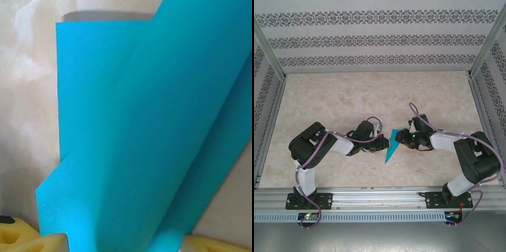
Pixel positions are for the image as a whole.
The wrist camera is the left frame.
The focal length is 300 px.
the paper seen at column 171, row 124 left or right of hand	Right.
